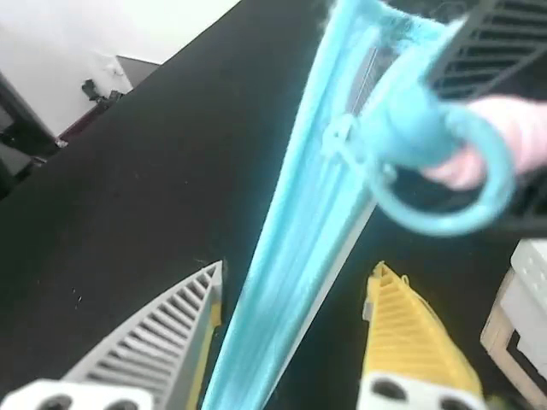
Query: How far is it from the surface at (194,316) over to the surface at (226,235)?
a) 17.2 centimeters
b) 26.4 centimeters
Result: b
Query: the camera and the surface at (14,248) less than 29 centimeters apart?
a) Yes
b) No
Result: b
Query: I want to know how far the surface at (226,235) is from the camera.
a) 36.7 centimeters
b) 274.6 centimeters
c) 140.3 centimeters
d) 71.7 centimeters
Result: a
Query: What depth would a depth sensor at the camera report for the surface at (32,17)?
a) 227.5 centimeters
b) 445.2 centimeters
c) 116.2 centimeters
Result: c
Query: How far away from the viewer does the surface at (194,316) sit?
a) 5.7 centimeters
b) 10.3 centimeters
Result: b
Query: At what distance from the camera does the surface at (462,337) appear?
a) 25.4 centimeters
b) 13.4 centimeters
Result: a
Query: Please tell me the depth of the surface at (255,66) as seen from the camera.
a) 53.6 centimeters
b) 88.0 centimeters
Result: a
